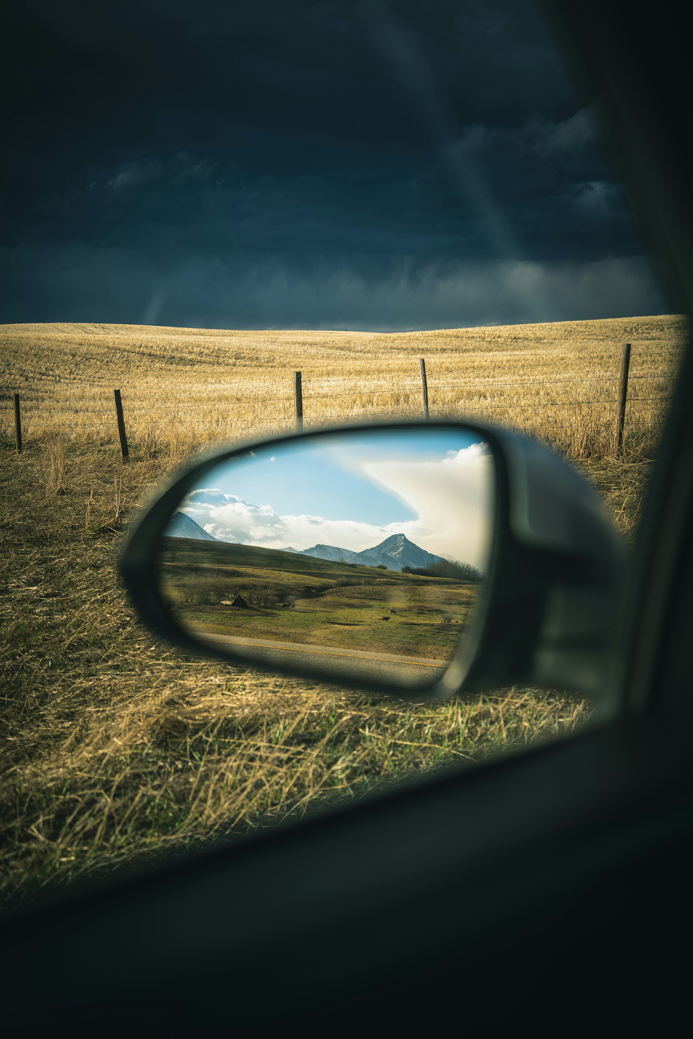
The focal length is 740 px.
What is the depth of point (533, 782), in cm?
29.7
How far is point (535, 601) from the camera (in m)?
0.268
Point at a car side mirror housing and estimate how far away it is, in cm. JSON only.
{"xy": [386, 563], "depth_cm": 33.8}
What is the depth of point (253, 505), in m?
0.398
